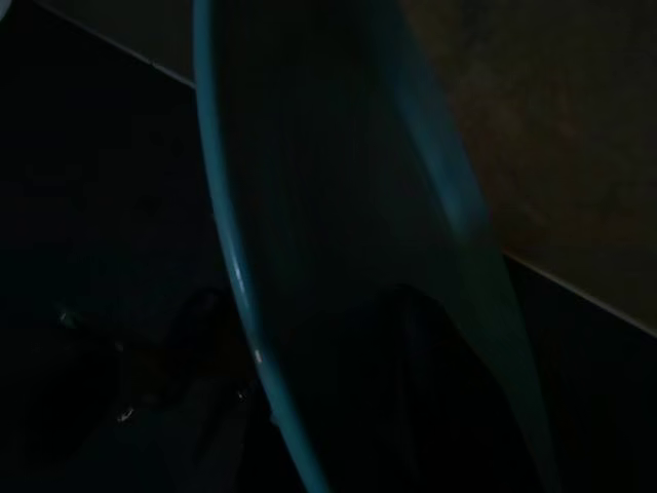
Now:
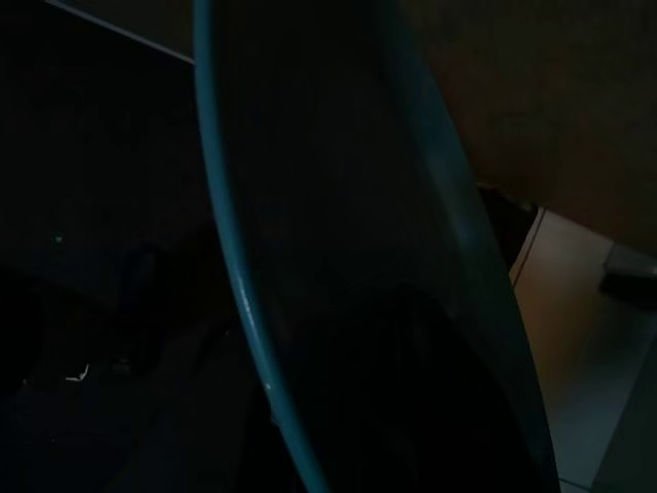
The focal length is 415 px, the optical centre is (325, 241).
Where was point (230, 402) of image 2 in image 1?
on the gripper
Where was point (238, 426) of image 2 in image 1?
on the gripper
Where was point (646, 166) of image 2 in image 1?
out of view
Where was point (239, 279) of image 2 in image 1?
on the gripper
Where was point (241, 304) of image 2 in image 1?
on the gripper
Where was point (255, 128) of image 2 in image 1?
on the gripper
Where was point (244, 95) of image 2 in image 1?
on the gripper
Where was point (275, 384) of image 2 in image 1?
on the gripper
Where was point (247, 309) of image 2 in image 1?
on the gripper
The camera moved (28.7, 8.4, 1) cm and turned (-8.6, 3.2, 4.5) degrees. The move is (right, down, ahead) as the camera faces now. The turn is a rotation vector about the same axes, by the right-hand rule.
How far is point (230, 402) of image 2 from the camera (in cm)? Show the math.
In image 1: it moves with the camera, so can't triangulate
Estimated depth ≈ 7.0 cm
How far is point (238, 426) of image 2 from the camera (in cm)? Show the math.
In image 1: it moves with the camera, so can't triangulate
Estimated depth ≈ 6.6 cm
